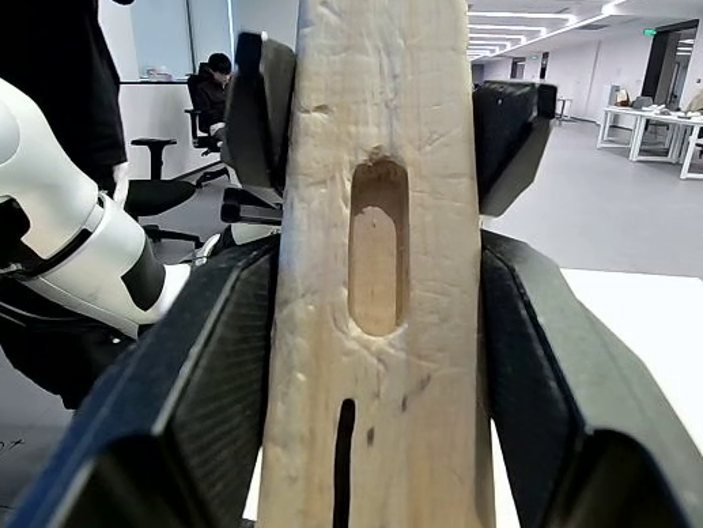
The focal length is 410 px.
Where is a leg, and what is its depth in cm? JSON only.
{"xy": [380, 244], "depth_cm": 8.2}
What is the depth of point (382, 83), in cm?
9.0
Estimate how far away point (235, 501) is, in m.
0.065
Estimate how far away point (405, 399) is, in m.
0.071
